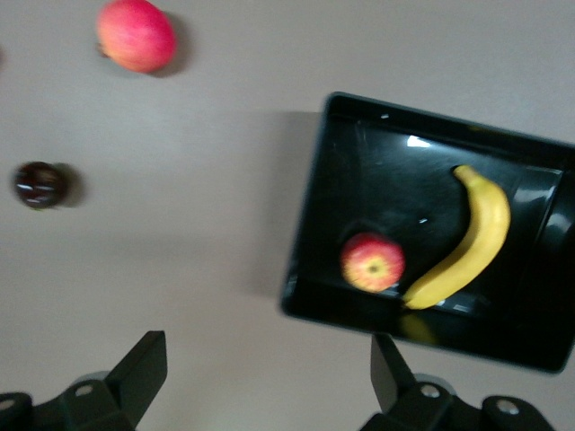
Prompt: Relative to my gripper, is the banana at [475, 243] on the left or the right?
Response: Right.

Prompt: So how far away from us is the tray at [387, 162] in this picture?
Response: 44.2 centimetres.

Prompt: What move do the gripper fingers need, in their own frame, to reach the dark fruit at [39, 183]?
Response: 29.9 centimetres to the left, then 8.3 centimetres up, then 26.8 centimetres forward.

Prompt: Describe the move, relative to the hand, that would put the fingertips at the pinkish apple at [135, 35].
Response: 15.4 centimetres to the left, then 23.8 centimetres up, then 22.2 centimetres forward.

Prompt: Gripper-to-tray at [387, 162] alignment offset, please.
Response: 13.3 centimetres to the right, then 11.0 centimetres up.

